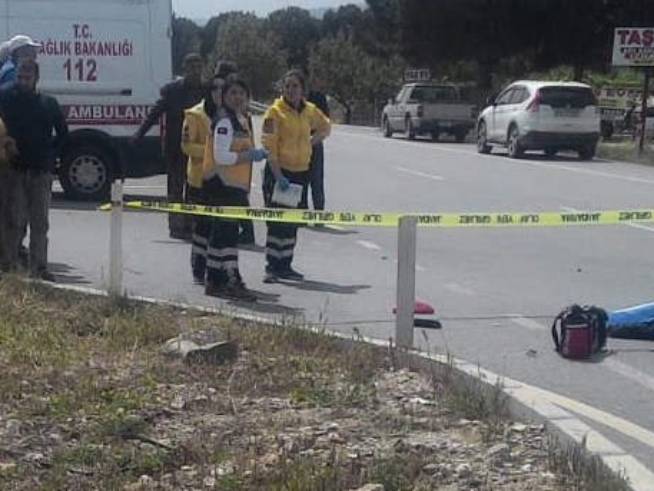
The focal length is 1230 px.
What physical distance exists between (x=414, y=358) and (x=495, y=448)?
1.60 m

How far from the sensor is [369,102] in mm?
68791

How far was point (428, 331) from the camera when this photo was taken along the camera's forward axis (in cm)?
834

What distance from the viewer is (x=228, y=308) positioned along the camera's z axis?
864 cm

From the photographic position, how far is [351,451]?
16.7ft

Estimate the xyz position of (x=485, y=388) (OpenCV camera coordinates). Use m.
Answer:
(0.80, 0.72, 6.13)

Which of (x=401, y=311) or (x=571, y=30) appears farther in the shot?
(x=571, y=30)

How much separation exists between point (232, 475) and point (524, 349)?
11.7 feet

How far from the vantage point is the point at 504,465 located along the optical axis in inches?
197

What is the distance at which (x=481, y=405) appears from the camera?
581cm

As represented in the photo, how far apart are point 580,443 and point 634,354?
2612mm

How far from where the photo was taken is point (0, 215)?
9333 millimetres

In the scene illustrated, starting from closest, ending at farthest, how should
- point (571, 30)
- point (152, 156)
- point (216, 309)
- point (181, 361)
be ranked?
point (181, 361) < point (216, 309) < point (152, 156) < point (571, 30)

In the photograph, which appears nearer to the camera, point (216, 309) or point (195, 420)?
point (195, 420)

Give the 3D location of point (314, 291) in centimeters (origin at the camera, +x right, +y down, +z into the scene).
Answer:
(-10, 37, 984)

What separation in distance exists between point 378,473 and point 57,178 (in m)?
12.1

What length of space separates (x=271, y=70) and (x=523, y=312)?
198 ft

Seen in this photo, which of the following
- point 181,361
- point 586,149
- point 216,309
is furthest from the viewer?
point 586,149

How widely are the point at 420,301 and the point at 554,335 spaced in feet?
6.50

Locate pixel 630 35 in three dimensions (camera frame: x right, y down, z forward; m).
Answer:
(7.57, -5.25, 30.32)

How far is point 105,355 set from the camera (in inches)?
261

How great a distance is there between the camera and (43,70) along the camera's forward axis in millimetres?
15308

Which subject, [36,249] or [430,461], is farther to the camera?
[36,249]
